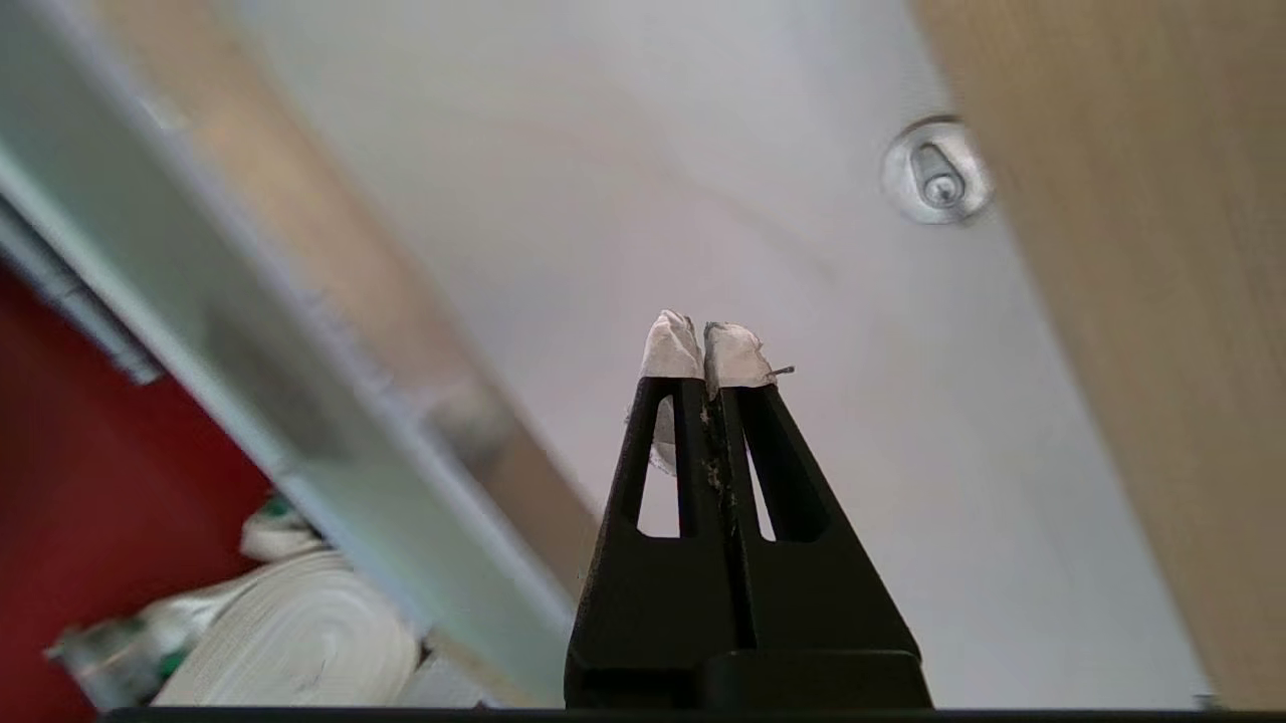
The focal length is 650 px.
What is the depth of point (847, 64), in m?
0.326
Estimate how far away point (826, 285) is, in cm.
38.6
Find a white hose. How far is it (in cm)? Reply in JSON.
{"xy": [309, 644], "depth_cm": 64.6}
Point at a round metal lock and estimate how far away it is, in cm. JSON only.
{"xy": [935, 172], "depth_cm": 33.3}
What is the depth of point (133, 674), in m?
0.561
